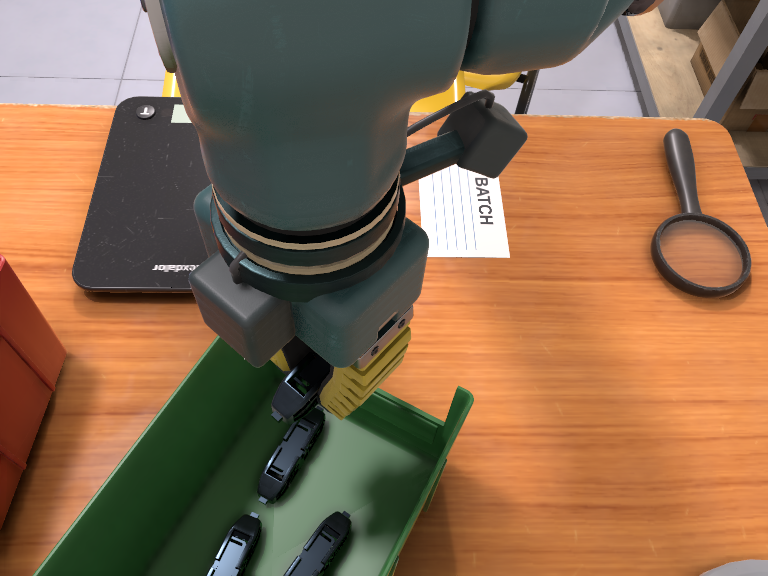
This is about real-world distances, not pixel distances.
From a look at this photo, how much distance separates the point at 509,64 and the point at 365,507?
363mm

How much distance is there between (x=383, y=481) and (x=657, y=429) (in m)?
0.21

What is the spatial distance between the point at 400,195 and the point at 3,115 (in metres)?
0.57

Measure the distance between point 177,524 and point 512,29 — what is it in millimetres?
405

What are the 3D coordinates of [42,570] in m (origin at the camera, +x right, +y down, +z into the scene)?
(-0.165, 0.136, 0.327)

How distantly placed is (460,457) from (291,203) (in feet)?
1.14

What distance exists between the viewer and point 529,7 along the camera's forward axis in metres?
0.15

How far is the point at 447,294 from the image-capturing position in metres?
0.57

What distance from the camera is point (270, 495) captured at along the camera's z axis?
0.46m

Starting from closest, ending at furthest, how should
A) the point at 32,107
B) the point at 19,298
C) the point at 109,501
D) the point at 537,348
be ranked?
the point at 109,501
the point at 19,298
the point at 537,348
the point at 32,107

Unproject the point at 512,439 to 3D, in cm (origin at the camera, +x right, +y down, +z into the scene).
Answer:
(9.5, 11.3, 50.3)

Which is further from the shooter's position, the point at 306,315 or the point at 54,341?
the point at 54,341

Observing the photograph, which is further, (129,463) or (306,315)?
(129,463)

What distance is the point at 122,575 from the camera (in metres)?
0.41

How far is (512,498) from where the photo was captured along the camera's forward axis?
48.0 centimetres

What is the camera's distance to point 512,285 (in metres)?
0.58

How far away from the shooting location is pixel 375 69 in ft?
0.50

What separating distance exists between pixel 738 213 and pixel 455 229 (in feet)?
0.88

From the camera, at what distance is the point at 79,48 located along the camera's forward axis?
5.963 ft

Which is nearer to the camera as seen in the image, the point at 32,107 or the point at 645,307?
the point at 645,307

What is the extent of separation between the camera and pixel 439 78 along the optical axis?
0.16 metres

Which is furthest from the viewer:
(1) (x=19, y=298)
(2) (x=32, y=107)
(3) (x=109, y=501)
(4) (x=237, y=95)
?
(2) (x=32, y=107)

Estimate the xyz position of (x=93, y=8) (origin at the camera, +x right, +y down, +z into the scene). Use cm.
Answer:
(-81.9, -78.8, 190.9)
